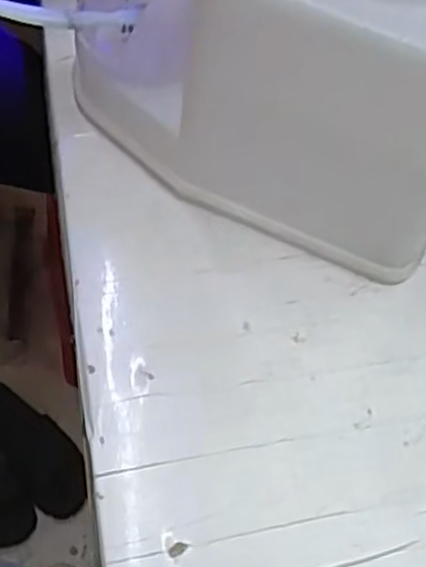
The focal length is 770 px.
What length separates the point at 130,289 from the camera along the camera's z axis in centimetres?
45.3

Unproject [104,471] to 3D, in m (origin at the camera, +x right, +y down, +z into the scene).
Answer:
(-0.057, 0.100, 0.400)

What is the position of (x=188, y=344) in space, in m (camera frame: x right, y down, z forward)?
(-0.015, 0.036, 0.438)

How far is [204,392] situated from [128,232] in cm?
11.3

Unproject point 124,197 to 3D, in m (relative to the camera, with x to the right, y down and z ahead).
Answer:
(-0.056, -0.053, 0.483)

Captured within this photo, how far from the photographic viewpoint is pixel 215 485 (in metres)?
0.402

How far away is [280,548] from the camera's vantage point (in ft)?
1.287

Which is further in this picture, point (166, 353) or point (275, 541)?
point (166, 353)

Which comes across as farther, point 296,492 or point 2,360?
point 2,360

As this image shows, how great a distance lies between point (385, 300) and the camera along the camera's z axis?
1.532 ft

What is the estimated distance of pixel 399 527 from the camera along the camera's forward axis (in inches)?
15.91

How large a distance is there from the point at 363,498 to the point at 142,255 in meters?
0.187

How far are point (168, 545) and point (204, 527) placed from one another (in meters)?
0.021

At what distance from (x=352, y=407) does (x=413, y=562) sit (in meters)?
0.086

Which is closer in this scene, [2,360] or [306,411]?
[306,411]

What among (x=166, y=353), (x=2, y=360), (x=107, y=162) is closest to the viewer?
(x=166, y=353)

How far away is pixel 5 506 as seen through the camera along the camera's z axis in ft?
3.745

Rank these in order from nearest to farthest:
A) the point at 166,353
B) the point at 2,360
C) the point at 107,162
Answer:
the point at 166,353, the point at 107,162, the point at 2,360

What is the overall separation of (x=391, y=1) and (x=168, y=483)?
9.91 inches

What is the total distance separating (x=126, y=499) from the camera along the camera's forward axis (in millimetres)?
392

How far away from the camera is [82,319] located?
0.443 m

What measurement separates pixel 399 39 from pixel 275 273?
0.533 ft

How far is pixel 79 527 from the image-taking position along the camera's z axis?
1.137 meters
